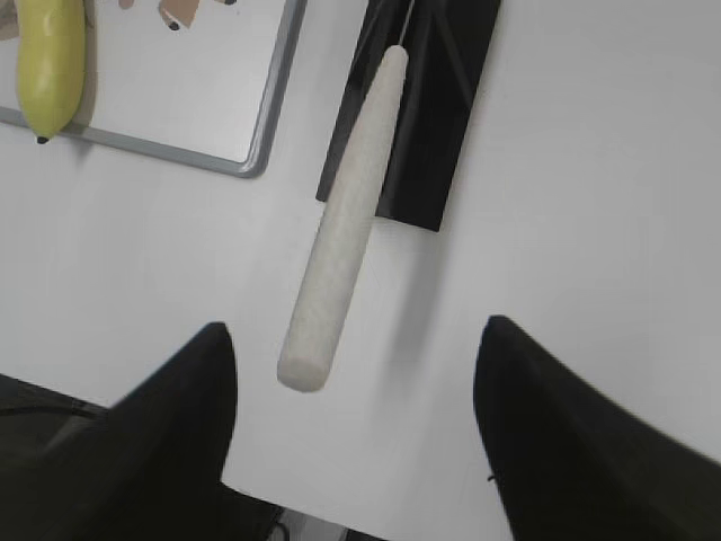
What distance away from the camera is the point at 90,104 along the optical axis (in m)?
0.35

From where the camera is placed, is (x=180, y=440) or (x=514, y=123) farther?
(x=514, y=123)

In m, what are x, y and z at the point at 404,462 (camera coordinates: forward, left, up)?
(0.336, -0.026, -0.129)

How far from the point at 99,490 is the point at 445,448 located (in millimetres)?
296

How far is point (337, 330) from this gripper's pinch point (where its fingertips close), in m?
0.07

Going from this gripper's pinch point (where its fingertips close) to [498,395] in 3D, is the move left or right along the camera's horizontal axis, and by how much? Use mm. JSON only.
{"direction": "right", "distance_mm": 27}

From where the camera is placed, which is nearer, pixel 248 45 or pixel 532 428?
pixel 532 428

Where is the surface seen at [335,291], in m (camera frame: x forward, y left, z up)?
(0.192, 0.010, -0.014)

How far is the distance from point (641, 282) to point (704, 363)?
58 millimetres

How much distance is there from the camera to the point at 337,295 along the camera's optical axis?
0.19m

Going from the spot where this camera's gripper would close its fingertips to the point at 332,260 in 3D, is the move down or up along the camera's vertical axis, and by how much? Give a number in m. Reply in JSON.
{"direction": "up", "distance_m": 0.022}

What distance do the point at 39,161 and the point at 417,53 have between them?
27.1 cm

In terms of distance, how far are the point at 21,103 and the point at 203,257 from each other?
13.6 cm

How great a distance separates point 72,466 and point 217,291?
0.931 ft

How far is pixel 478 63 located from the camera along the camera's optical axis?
336mm

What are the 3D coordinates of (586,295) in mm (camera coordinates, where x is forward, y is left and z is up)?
(329, -132, -27)

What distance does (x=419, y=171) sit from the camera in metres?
0.34

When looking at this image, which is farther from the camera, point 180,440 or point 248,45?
point 248,45

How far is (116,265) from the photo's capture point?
1.162 feet

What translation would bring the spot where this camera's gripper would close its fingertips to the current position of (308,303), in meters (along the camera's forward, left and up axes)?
(0.069, 0.018, 0.007)

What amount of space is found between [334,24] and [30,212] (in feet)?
0.75

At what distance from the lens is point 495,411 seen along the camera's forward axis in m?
0.11

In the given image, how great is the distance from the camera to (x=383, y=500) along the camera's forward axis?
337 mm

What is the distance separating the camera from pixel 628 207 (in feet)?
1.08

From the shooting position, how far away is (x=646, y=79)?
13.04 inches
